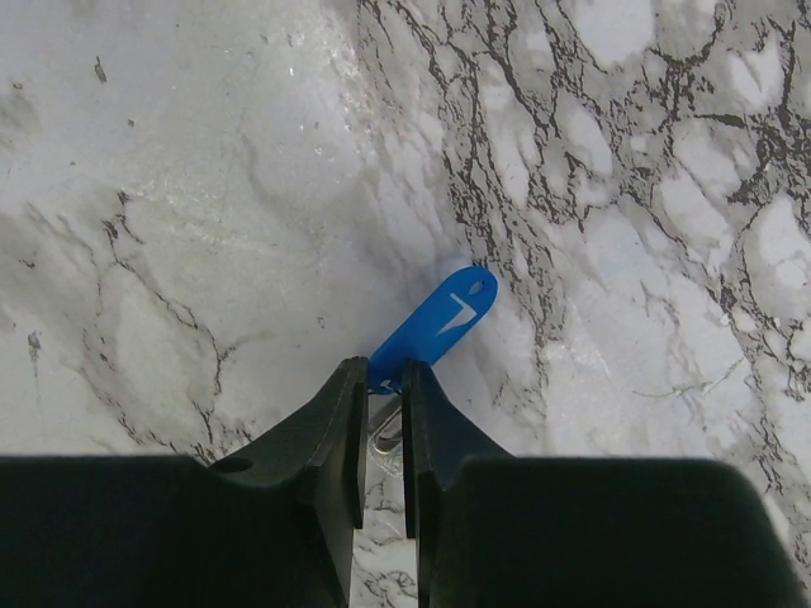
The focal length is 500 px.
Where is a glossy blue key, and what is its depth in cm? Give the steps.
Position in the image: (437, 319)
Edges: (411, 312), (449, 350)
Size in pixels = √((449 - 411)² + (350 - 312)²) = 54 px
Real size ≈ 1.7 cm
Distance from the camera = focal length · real size / size in pixels = 500 · 1.7 / 54 = 15.7 cm
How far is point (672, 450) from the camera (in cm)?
16.8
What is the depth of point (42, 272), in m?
0.144
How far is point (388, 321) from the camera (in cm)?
15.2
